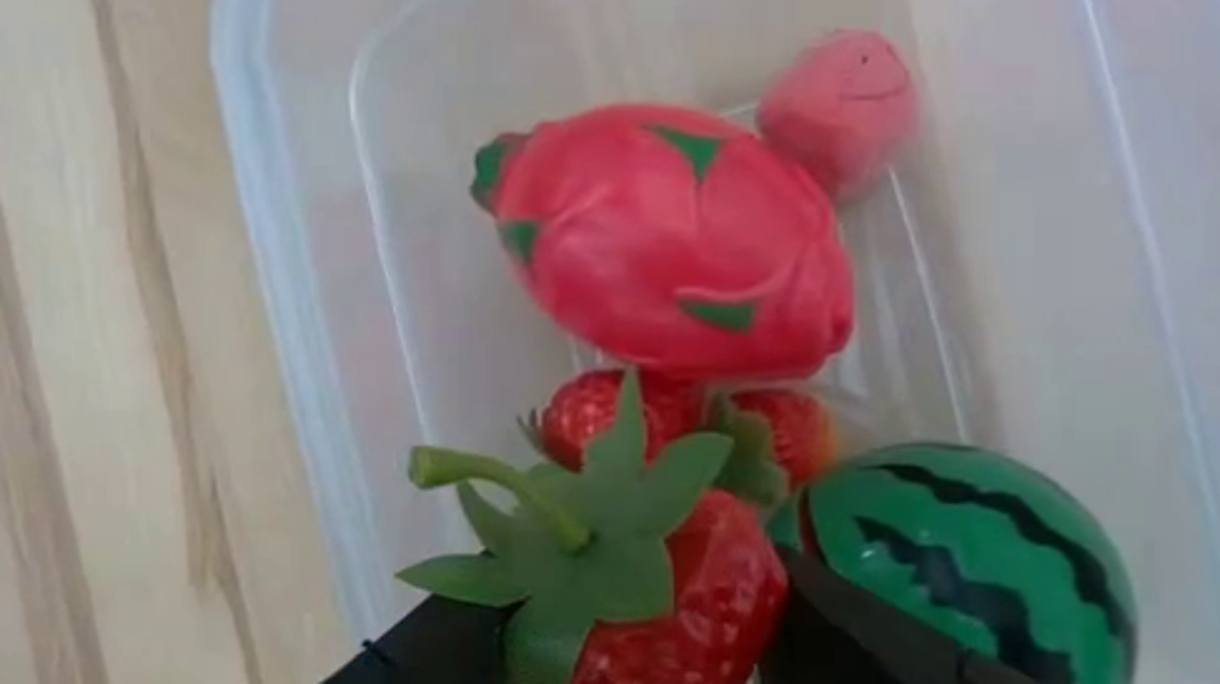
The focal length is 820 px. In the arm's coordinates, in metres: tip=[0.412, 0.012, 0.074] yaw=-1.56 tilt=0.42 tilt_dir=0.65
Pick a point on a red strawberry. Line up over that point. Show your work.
Red strawberry: at (667, 615)
Spot straight below the gripper: (636, 579)
Error right in the image ≈ 0.007 m
Error up in the image ≈ 0.002 m
Image right, in the arm's axes = (cos(yaw), sin(yaw)) = (cos(-1.56), sin(-1.56)) = (0.011, -1.000)
Image up, in the arm's axes = (-sin(yaw), cos(yaw)) = (1.000, 0.011)
Move = error right × image right + error up × image up = 0.007 × (0.011, -1.000) + 0.002 × (1.000, 0.011) = (0.002, -0.007) m
Goal = tip + move = (0.412, 0.012) + (0.002, -0.007) = (0.414, 0.005) m
Length of the move = √(0.002² + (-0.007)²) = 0.007 m
Lined up to begin with (within 0.02 m)? 0.007 < 0.02, so yes
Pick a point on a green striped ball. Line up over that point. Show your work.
Green striped ball: at (968, 567)
Spot straight below the gripper: (636, 579)
Error right in the image ≈ 0.045 m
Error up in the image ≈ 0.001 m
Image right, in the arm's axes = (cos(yaw), sin(yaw)) = (cos(-1.56), sin(-1.56)) = (0.011, -1.000)
Image up, in the arm's axes = (-sin(yaw), cos(yaw)) = (1.000, 0.011)
Move = error right × image right + error up × image up = 0.045 × (0.011, -1.000) + 0.001 × (1.000, 0.011) = (0.001, -0.045) m
Goal = tip + move = (0.412, 0.012) + (0.001, -0.045) = (0.413, -0.033) m
Length of the move = √(0.001² + (-0.045)²) = 0.045 m
Lined up to begin with (within 0.02 m)? 0.045 ≥ 0.02, so no
